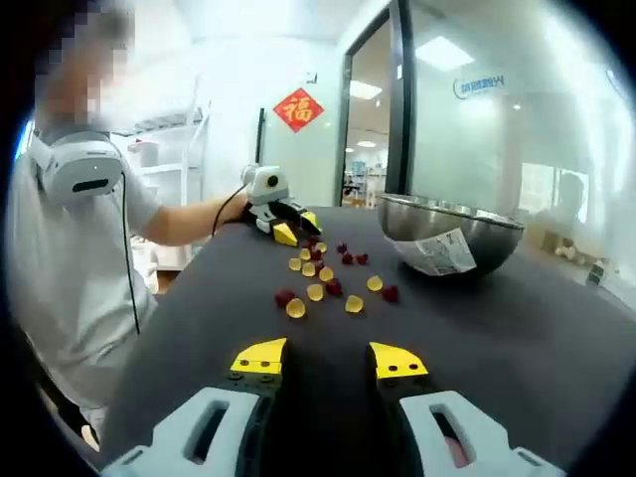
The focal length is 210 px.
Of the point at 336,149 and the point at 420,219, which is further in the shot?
the point at 336,149

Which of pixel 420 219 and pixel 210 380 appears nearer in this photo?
pixel 210 380

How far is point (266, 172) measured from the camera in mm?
359

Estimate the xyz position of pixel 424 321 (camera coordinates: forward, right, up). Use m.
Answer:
(0.153, 0.083, -0.065)

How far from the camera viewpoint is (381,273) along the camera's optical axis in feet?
0.786

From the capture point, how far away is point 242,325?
13.4 centimetres

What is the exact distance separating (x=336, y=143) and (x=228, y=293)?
73.30 inches

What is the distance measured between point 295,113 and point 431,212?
191.7 cm

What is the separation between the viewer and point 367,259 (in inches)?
10.65

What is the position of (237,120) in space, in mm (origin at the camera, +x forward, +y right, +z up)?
(1636, -850, 1180)

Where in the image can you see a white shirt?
(89, 219)

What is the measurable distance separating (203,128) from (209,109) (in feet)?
0.695

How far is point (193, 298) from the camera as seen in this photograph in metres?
0.153

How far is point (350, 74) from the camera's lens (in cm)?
154.5

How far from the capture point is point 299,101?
1609mm

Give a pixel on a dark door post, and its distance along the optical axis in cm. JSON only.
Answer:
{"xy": [397, 99], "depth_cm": 81.2}

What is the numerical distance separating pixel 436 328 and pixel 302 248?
0.208 metres

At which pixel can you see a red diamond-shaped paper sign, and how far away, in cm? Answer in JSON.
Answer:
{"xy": [298, 109], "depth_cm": 163.4}

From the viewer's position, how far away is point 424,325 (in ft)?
0.485

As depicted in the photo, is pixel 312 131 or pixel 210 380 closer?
pixel 210 380
